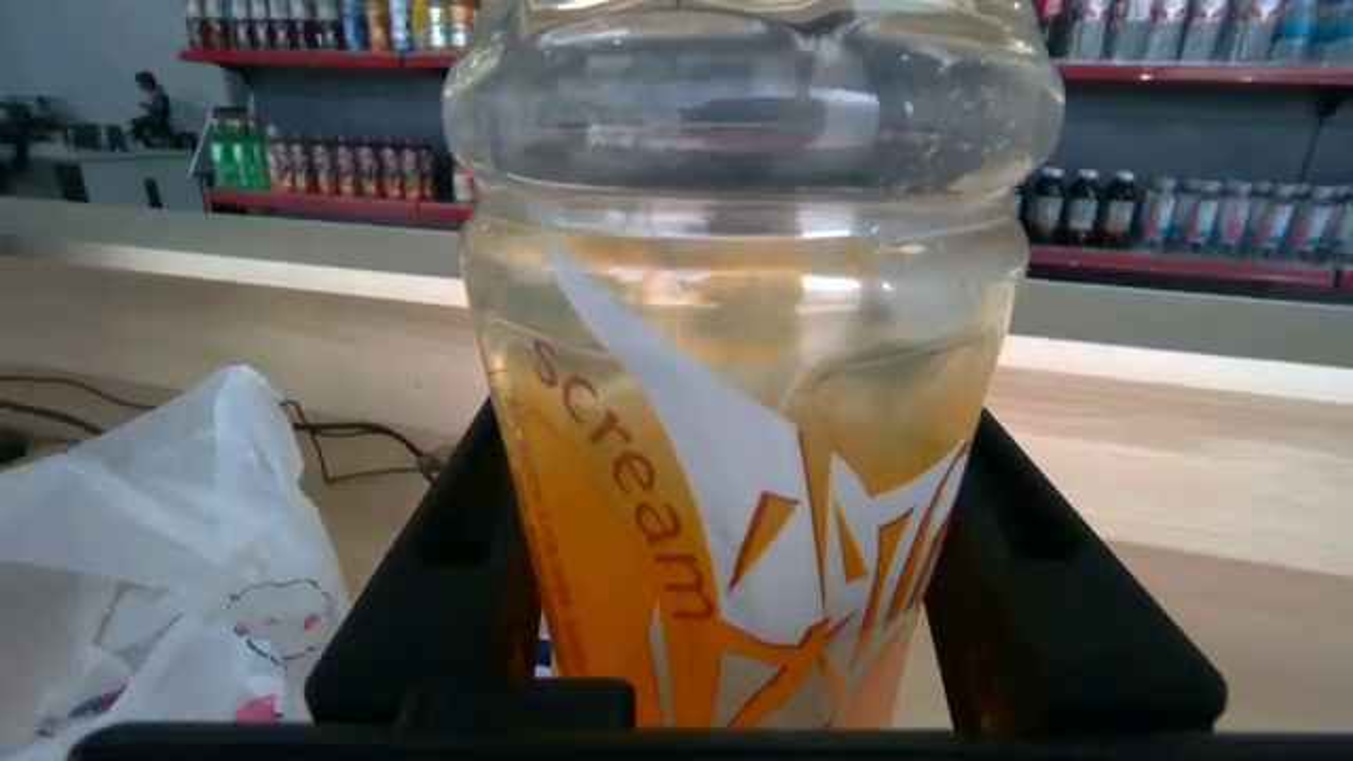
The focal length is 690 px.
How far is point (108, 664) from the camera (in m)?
0.321
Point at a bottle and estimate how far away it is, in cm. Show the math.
Pixel: (1083, 197)
Edges: (1079, 246), (1086, 170)
Size in pixels = √((1086 − 1079)² + (246 − 170)²) = 76 px
Actual size ≈ 16.8 cm
Distance from the camera = focal length × actual size ÷ size in pixels = 690 × 16.8 ÷ 76 = 152.5 cm
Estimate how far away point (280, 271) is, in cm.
41.8
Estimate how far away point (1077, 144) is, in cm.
166.6
